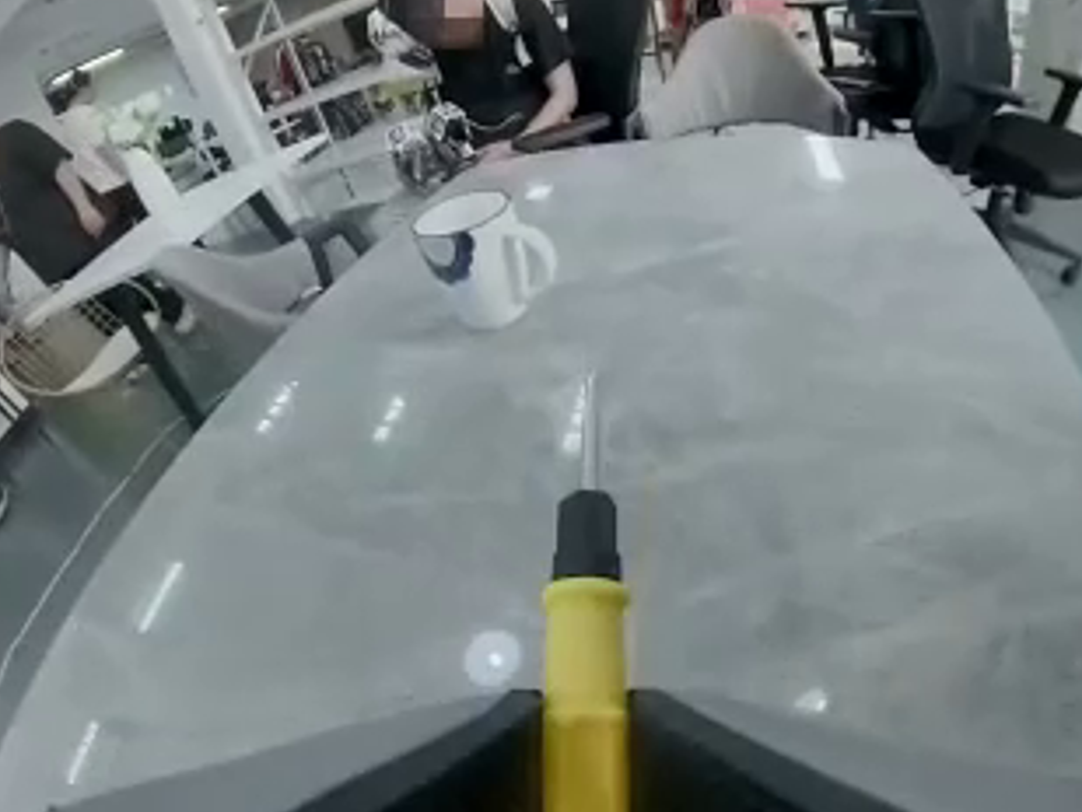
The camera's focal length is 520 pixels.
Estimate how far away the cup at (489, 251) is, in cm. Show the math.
Physical span ≈ 7.8 cm
Edges: (442, 282), (531, 226)
Span in pixels = √((531 - 442)² + (282 - 226)²) = 105 px
Distance from the camera = focal length · physical span / span in pixels = 520 · 7.8 / 105 = 38.6 cm
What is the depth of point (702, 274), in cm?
42.4
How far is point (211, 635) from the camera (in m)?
0.274
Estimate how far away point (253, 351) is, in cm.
76.4
